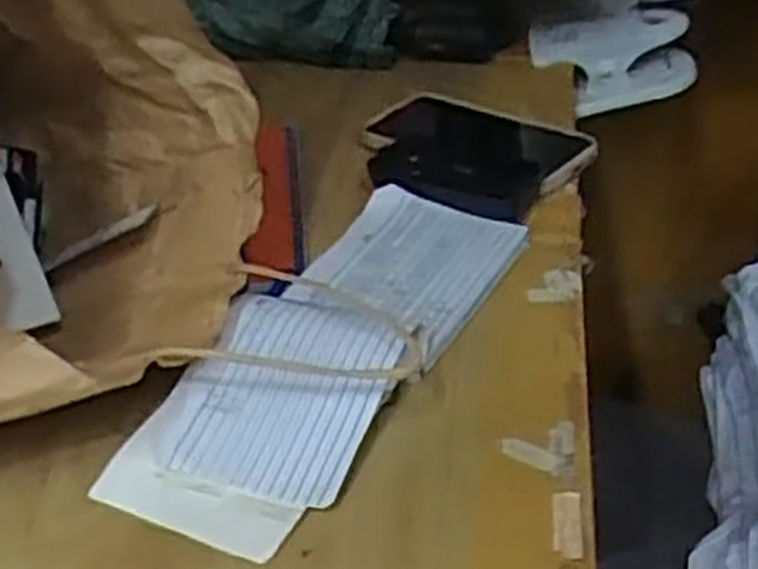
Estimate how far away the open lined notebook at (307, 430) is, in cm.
53.0
